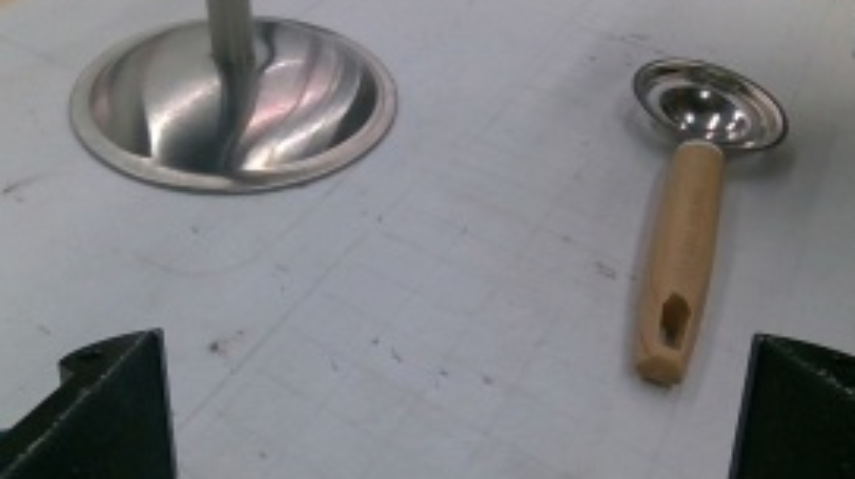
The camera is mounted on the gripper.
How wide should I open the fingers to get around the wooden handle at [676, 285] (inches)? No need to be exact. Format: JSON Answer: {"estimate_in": 1}
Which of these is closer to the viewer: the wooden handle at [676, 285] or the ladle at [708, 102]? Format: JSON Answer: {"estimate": "wooden handle"}
